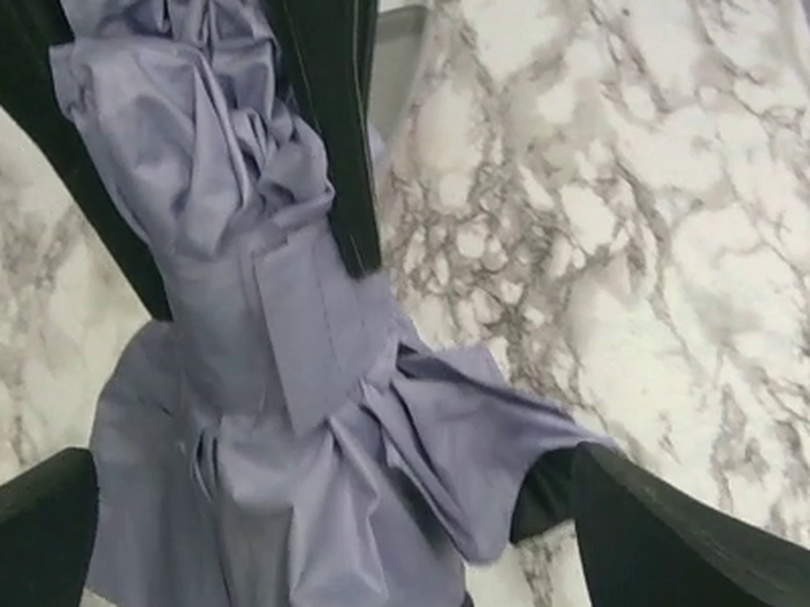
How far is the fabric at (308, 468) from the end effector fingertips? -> About 1.8 cm.
